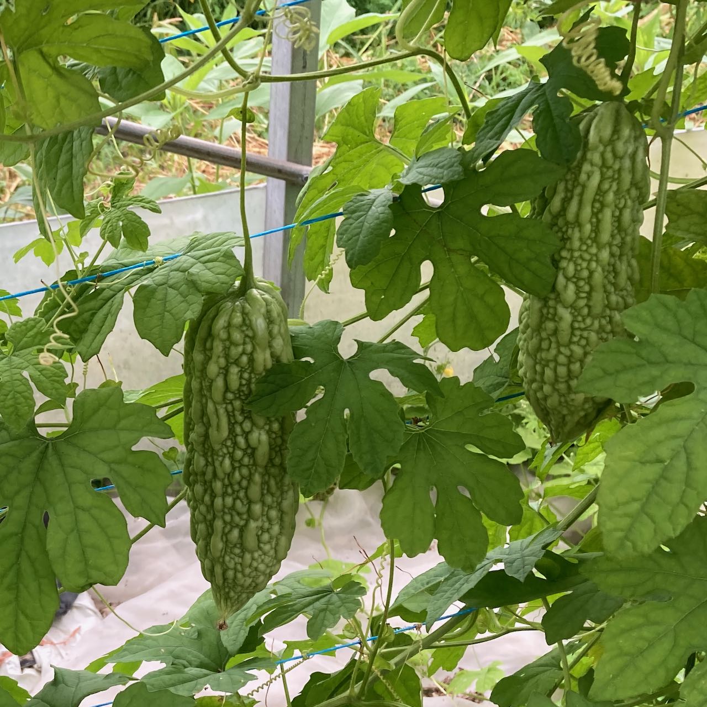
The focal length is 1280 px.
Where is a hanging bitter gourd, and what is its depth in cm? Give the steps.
Location: (237, 444)
Edges: (223, 626), (235, 289)
Size in pixels = sqrt((235 - 223)^2 + (626 - 289)^2) = 337 px
Physical size ≈ 22.5 cm
Depth = focal length * physical size / size in pixels = 1280 * 22.5 / 337 = 85.5 cm
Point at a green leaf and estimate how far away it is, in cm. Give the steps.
Location: (457, 247)
Edges: (375, 320), (558, 172)
Size in pixels = sqrt((558 - 375)^2 + (320 - 172)^2) = 235 px
Physical size ≈ 15.9 cm
Depth = focal length * physical size / size in pixels = 1280 * 15.9 / 235 = 86.6 cm
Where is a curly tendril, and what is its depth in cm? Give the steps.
Location: (590, 55)
Edges: (560, 22), (613, 95)
Size in pixels = sqrt((613 - 560)^2 + (95 - 22)^2) = 90 px
Physical size ≈ 5.7 cm
Depth = focal length * physical size / size in pixels = 1280 * 5.7 / 90 = 81.1 cm
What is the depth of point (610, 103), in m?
0.816
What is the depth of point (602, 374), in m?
0.767
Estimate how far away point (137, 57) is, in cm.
82.3
